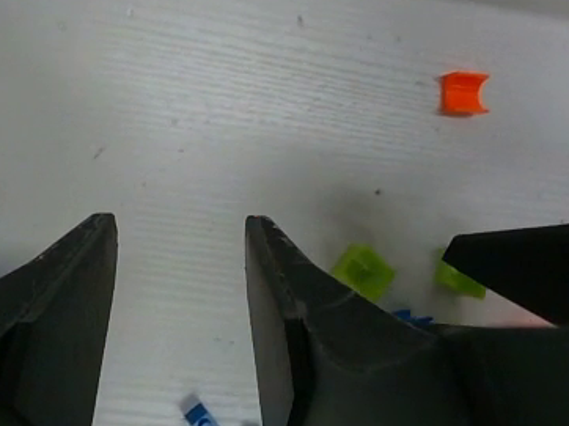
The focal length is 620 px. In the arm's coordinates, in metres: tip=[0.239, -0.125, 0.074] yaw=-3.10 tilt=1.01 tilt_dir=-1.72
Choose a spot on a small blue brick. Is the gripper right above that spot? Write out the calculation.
Small blue brick: pixel (203, 423)
Where the gripper would land: (140, 226)
Offset right in the image ≈ 0.022 m
Offset up in the image ≈ -0.070 m
Image right, in the arm's axes = (cos(yaw), sin(yaw)) = (cos(-3.10), sin(-3.10)) = (-0.999, -0.042)
Image up, in the arm's axes = (-sin(yaw), cos(yaw)) = (0.042, -0.999)
Move = offset right × image right + offset up × image up = 0.022 × (-0.999, -0.042) + (-0.070) × (0.042, -0.999) = (-0.025, 0.069) m
Goal = tip + move = (0.239, -0.125) + (-0.025, 0.069) = (0.214, -0.056) m
Distance to move = √((-0.025)² + 0.069²) = 0.073 m
Lined up (within 0.02 m)? 0.073 ≥ 0.02, so no
